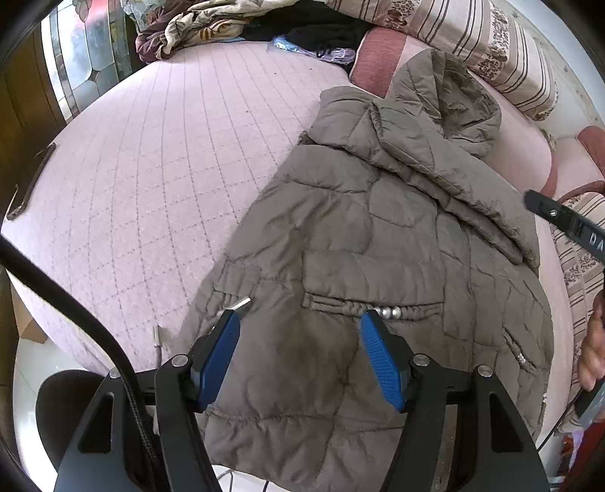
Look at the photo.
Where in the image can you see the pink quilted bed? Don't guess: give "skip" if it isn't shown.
[159, 181]
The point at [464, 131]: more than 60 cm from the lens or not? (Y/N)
N
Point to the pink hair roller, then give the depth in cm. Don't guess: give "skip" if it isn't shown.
skip
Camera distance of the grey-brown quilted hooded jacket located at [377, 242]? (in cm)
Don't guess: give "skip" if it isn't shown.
~20.5 cm
